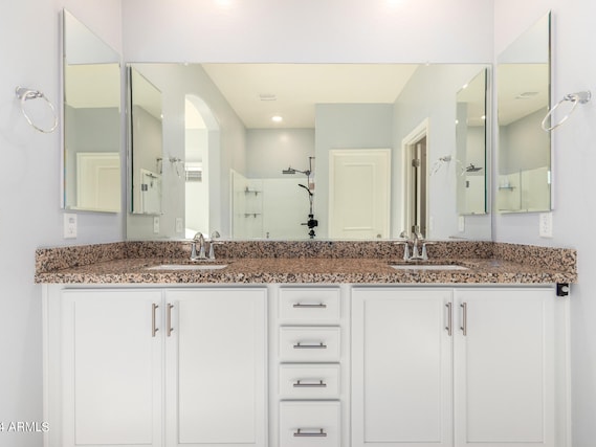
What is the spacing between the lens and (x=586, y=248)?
54.2 inches

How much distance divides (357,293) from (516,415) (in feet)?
2.61

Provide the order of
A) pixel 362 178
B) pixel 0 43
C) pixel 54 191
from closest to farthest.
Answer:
pixel 0 43 → pixel 54 191 → pixel 362 178

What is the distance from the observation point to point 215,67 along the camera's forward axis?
6.91ft

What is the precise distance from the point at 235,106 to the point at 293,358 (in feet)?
4.53

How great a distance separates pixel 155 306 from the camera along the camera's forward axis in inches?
59.1

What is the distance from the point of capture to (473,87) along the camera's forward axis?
2078 millimetres

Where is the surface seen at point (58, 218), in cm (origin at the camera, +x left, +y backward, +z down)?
(102, -165, -2)

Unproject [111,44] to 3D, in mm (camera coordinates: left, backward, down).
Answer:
(982, -2040, -946)

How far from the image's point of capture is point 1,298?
1.36 metres

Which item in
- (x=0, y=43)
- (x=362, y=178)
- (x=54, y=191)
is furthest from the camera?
(x=362, y=178)

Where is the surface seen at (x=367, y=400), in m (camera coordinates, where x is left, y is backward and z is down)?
(-0.28, -1.50, 0.70)

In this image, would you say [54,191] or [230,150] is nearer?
[54,191]

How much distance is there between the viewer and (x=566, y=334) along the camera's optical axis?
1.47 meters

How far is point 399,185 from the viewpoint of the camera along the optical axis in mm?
2097

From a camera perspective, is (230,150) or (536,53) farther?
(230,150)

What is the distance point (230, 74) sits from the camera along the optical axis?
2.11 metres

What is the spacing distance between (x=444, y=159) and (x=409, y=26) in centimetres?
76

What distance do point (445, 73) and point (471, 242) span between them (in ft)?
3.11

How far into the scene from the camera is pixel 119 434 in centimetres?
153

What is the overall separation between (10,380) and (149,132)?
1.33m

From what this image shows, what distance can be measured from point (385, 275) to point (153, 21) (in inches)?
72.7

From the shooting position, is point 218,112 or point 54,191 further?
point 218,112
